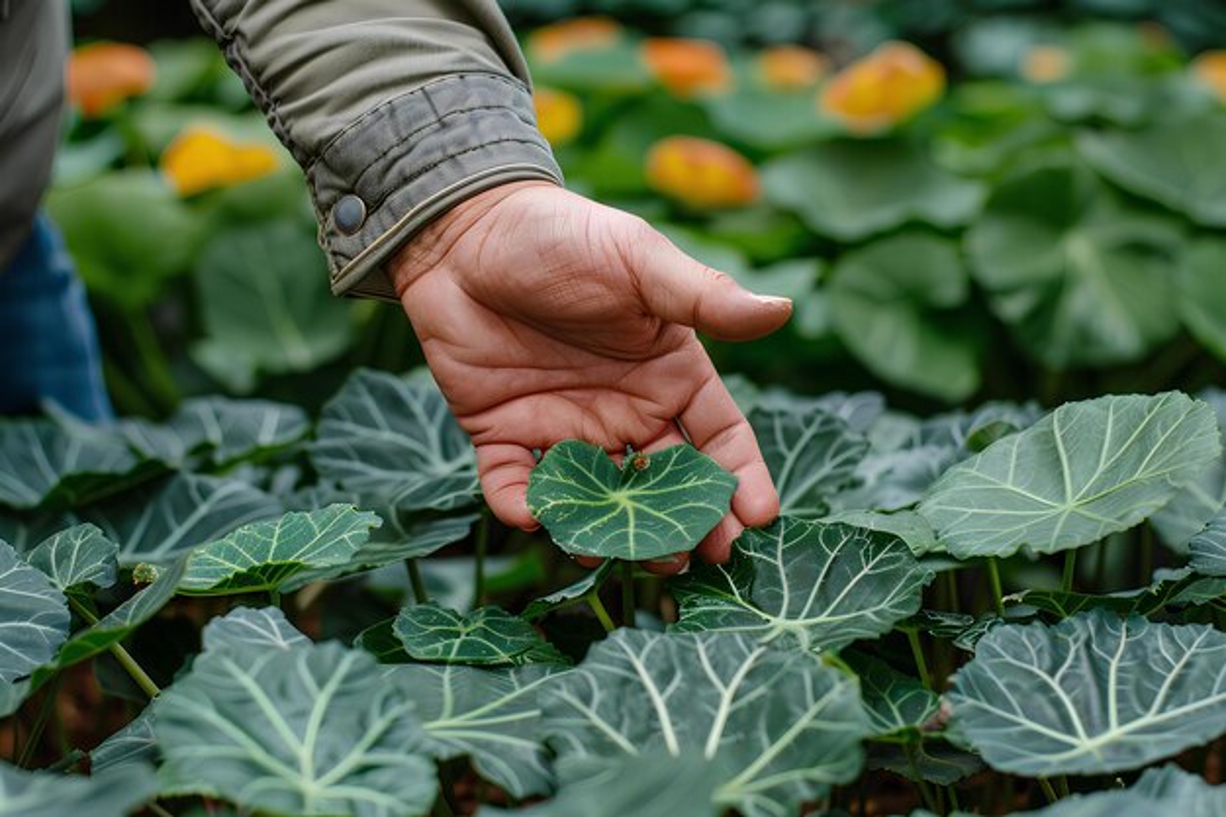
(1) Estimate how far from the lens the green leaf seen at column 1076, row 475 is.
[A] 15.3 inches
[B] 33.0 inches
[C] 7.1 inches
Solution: B
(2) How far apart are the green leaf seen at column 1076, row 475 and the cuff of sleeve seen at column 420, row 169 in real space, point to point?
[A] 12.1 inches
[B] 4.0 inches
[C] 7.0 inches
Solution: A
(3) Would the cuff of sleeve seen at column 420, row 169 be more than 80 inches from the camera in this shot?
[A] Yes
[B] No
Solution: B
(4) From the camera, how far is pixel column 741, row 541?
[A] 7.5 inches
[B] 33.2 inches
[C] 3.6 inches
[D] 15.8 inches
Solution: B
